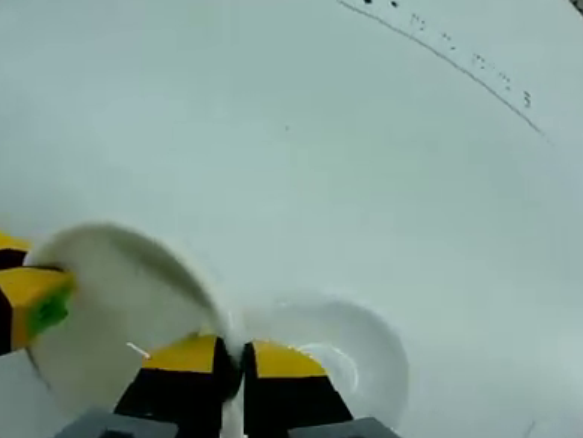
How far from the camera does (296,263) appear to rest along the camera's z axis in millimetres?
224

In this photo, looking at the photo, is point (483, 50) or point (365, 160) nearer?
point (365, 160)

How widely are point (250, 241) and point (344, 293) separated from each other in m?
0.079

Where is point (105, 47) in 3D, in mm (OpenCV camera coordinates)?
(-173, -166, 231)

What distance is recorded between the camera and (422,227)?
242mm

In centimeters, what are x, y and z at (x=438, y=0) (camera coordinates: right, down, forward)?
(20.4, -26.4, 30.0)

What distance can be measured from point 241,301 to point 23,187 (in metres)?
0.213

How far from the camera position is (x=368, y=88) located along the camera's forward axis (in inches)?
10.11

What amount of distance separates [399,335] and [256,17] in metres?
0.306

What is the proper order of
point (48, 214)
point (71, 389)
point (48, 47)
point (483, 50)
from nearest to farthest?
point (71, 389)
point (48, 214)
point (48, 47)
point (483, 50)

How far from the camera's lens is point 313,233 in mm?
229

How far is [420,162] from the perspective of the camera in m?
0.252

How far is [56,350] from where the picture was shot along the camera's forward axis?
10.8 centimetres

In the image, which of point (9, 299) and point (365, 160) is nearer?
point (9, 299)

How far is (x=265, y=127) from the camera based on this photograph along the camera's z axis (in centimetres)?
23.8

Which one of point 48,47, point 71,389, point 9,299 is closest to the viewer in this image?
point 9,299

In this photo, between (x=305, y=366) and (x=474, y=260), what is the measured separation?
22.0cm

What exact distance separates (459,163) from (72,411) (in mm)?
330

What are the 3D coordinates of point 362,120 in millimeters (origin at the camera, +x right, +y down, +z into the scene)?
(61, -80, 250)

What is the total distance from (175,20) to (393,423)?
41.4cm

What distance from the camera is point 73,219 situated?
0.205m

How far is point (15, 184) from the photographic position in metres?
0.199

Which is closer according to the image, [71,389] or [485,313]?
[71,389]
